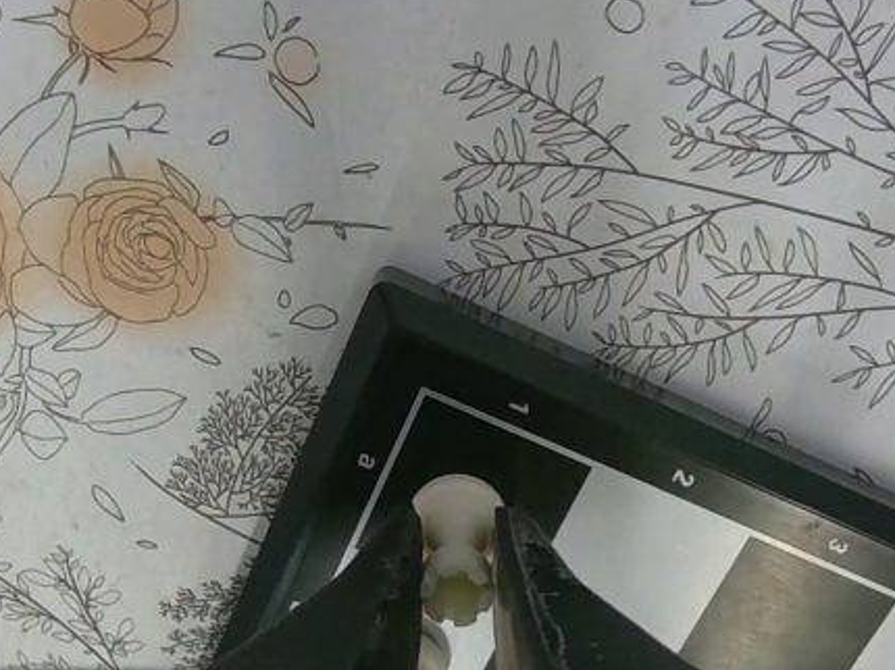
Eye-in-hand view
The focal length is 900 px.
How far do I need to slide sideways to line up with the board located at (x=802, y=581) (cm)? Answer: right 6.2
